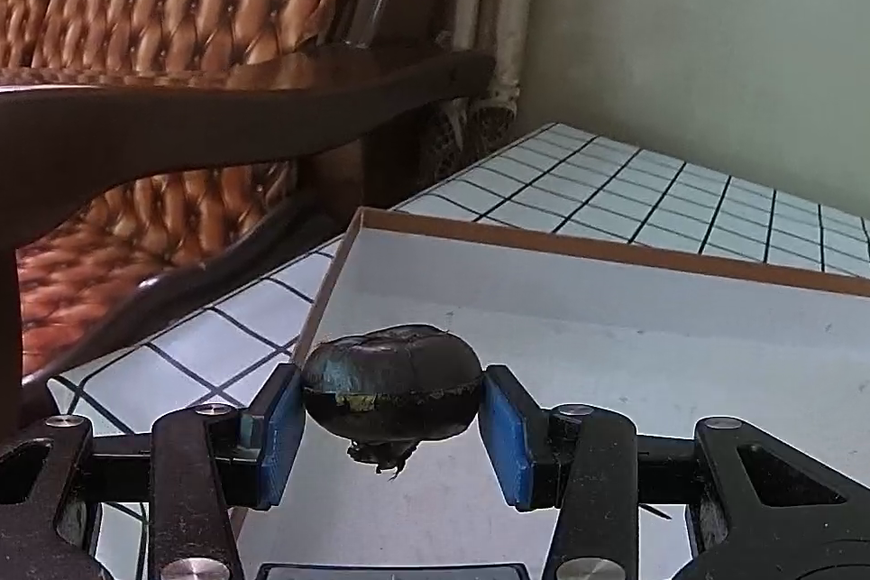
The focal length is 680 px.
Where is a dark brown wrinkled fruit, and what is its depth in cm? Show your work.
Position in the image: (391, 391)
Endpoints: (326, 429), (464, 341)
Size in pixels = √((464 − 326)² + (429 − 341)²) = 164 px
Physical size ≈ 3.4 cm
Depth = focal length × physical size ÷ size in pixels = 680 × 3.4 ÷ 164 = 14.1 cm
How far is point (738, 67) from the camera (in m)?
0.592
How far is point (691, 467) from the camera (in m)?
0.088
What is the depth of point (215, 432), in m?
0.098
